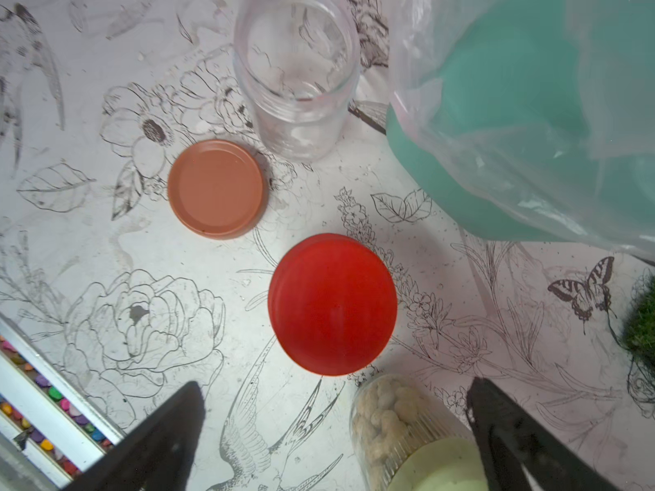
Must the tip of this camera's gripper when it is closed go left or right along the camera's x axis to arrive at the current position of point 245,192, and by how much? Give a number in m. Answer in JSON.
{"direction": "left", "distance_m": 0.077}

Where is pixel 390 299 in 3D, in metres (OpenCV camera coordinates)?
(0.033, 0.026, 0.142)

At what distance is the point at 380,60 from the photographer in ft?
0.931

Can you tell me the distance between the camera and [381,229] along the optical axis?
278 millimetres

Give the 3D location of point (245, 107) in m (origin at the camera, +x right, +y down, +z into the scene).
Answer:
(-0.079, -0.124, 0.267)

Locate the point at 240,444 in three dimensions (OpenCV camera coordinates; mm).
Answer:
(-79, 169, 257)

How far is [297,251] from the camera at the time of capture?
140 mm

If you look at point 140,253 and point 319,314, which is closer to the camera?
point 319,314

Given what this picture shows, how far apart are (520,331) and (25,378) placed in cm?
46.2

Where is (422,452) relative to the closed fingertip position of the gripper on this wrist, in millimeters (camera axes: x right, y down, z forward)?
(48, 56, 54)

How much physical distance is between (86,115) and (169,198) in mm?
109

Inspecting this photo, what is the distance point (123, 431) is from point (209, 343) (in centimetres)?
9.6

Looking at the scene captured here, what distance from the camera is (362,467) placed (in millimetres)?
198

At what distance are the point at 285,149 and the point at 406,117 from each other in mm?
119

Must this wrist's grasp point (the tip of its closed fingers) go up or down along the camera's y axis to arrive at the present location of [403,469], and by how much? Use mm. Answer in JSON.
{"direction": "down", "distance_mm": 63}

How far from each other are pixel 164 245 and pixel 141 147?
0.280 ft

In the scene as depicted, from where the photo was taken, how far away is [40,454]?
0.240 metres

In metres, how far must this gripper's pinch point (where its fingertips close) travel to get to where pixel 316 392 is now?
0.189

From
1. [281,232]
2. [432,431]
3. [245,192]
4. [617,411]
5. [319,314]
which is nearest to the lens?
[319,314]

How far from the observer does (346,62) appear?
0.591 ft

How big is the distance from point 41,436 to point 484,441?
13.32 inches

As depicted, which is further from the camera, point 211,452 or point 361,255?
point 211,452

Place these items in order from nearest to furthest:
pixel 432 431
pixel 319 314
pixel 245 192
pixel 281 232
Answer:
pixel 319 314
pixel 432 431
pixel 245 192
pixel 281 232

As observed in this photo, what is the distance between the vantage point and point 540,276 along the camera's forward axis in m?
0.295

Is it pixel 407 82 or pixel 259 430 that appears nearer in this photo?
pixel 407 82

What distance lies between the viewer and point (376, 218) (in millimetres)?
277

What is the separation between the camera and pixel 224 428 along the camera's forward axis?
256 millimetres
